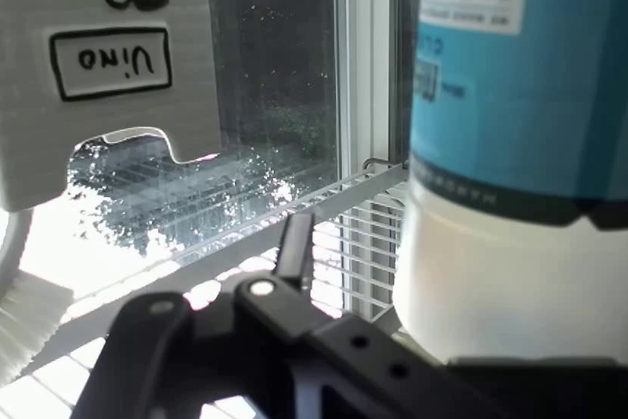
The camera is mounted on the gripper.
How long do you think the label near column 109, row 61 is?
[a] 164 mm
[b] 95 mm
[c] 55 mm
[d] 31 mm
c
Looking at the label near column 109, row 61, how wide is it?
[a] 51 mm
[b] 29 mm
b
